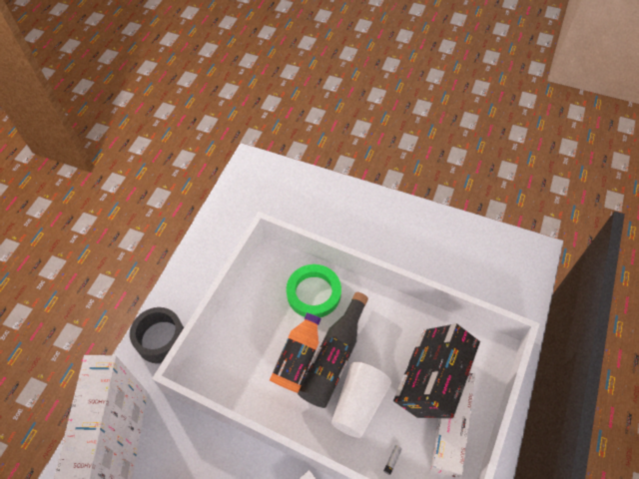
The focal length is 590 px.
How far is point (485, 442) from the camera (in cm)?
105.8
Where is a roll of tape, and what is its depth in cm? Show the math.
Pixel: (145, 324)
Edges: (139, 354), (168, 309)
Size in pixels = √((168 − 139)² + (354 − 309)²) = 54 px
Real size ≈ 9.9 cm
Depth = focal length × real size / size in pixels = 590 × 9.9 / 54 = 108.2 cm
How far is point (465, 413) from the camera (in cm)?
104.9
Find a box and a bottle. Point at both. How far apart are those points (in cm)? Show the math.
Box: pixel (437, 372), depth ≈ 100.2 cm
Bottle: pixel (332, 355), depth ≈ 108.5 cm
Gap across the image ≈ 17.7 cm
Depth gap = 108.5 − 100.2 = 8.3 cm
Straight-line distance = √(gap across the image² + depth gap²) = √(17.7² + 8.3²) = 19.5 cm
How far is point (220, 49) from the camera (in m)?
2.93
